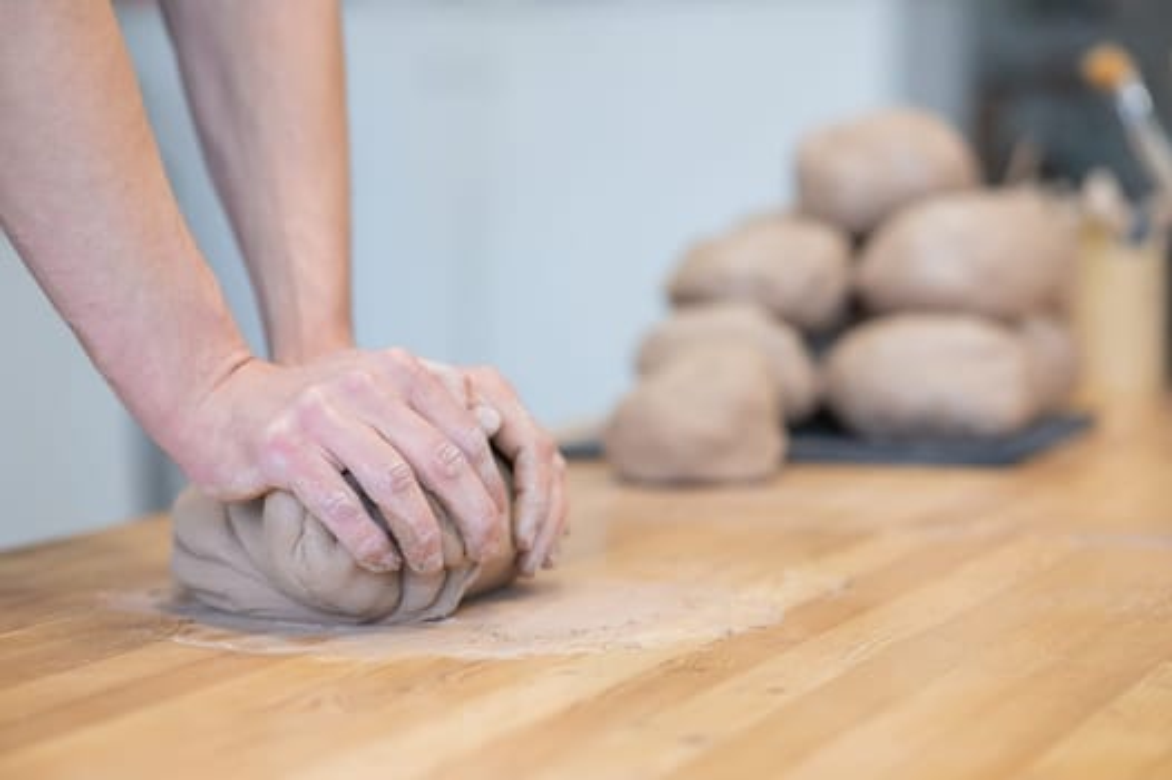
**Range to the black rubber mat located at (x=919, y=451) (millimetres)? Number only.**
1992

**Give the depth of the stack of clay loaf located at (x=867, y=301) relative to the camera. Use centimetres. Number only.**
213.2

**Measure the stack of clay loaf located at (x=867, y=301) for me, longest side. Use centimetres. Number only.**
39.4

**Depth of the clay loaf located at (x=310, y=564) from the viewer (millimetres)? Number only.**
1339

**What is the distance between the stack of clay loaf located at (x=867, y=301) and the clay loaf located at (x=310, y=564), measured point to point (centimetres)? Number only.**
88.8

